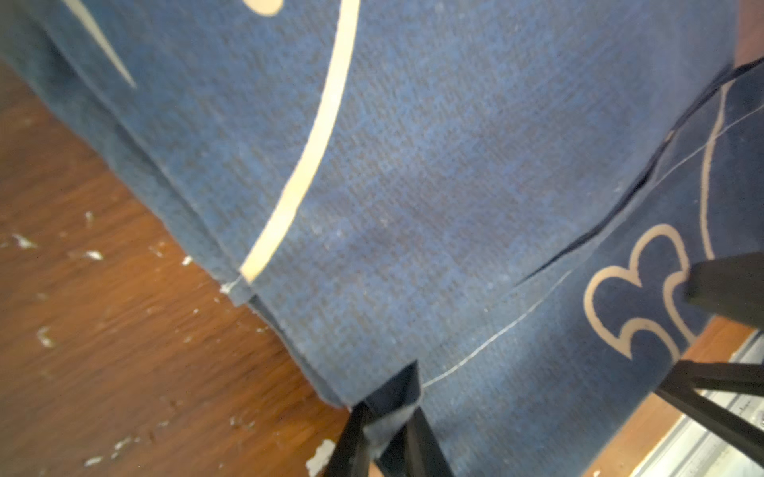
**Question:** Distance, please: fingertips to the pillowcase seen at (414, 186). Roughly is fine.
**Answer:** About 0.07 m straight-line.

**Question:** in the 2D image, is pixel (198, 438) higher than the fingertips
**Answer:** No.

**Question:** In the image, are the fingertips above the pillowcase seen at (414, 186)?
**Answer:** No.

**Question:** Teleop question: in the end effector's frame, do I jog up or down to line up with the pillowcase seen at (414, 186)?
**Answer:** You'd move up.

